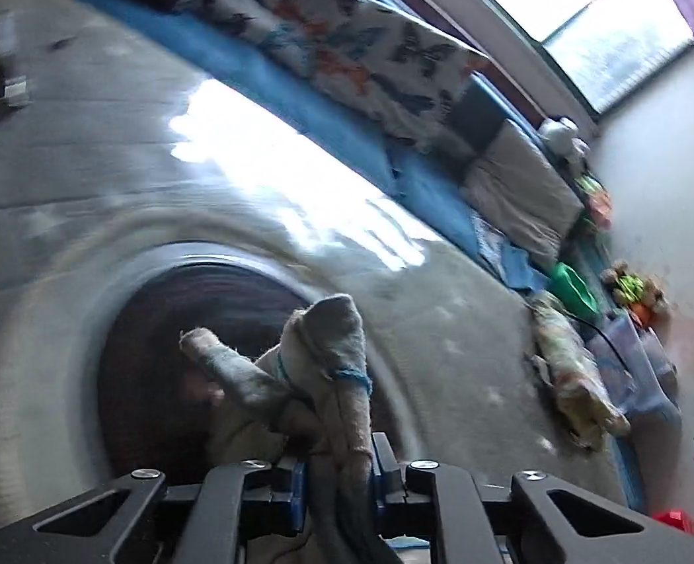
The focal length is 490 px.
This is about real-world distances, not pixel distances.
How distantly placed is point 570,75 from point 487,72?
88.1cm

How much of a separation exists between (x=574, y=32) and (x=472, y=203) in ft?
5.222

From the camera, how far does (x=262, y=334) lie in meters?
0.338

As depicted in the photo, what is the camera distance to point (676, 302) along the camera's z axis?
6.350ft

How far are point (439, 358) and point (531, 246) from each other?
1.794 m

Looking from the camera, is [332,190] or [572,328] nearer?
[332,190]

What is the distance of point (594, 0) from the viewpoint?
2356 mm

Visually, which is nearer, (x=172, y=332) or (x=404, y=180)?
(x=172, y=332)

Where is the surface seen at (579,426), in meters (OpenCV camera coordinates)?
(0.316, 0.190, 0.589)

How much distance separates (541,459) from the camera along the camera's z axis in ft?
1.649

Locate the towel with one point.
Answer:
[329, 369]

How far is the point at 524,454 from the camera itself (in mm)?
484

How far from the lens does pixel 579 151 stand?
2230 millimetres

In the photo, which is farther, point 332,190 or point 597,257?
point 597,257

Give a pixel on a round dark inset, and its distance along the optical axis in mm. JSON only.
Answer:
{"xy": [150, 362], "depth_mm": 266}

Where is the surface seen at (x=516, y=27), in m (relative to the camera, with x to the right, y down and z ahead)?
(1.004, -1.536, 2.527)

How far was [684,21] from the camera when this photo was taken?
2313mm

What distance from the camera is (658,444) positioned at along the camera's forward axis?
1.683 metres

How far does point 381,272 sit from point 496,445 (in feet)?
0.687
